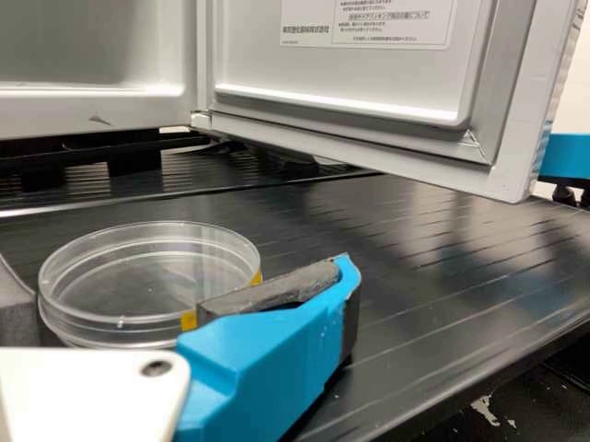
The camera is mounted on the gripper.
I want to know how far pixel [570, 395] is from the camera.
It's roughly 367mm from the lens.
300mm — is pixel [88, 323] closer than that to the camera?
yep
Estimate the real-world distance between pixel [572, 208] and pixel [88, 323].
Somewhere around 409mm.
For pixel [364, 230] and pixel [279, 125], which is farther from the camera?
That would be pixel [279, 125].
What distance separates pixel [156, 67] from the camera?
Close to 448mm.
